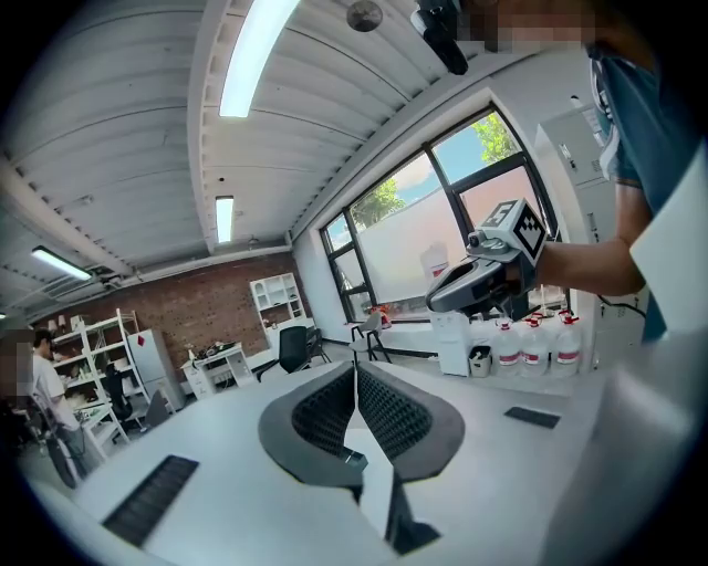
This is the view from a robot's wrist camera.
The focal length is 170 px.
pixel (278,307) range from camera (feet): 13.6
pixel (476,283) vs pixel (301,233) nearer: pixel (476,283)
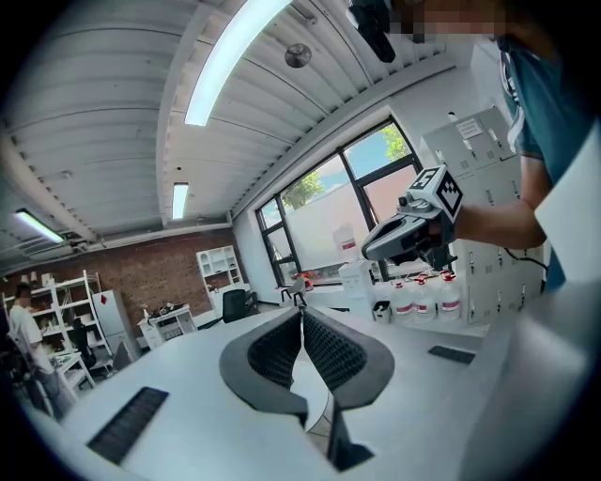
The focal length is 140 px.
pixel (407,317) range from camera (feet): 5.1
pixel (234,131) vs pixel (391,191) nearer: pixel (234,131)
